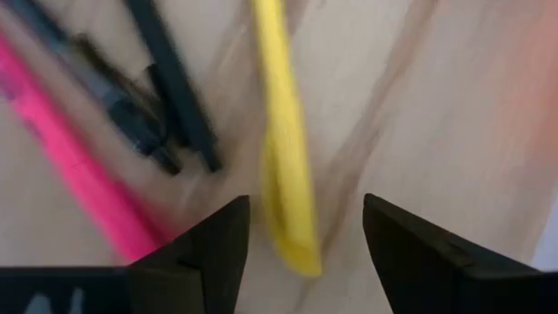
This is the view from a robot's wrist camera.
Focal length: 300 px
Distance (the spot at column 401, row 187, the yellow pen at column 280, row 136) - 5.4 cm.
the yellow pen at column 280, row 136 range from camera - 10.1 cm.
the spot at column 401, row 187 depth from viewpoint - 11.6 cm.
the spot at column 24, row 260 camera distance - 9.5 cm.
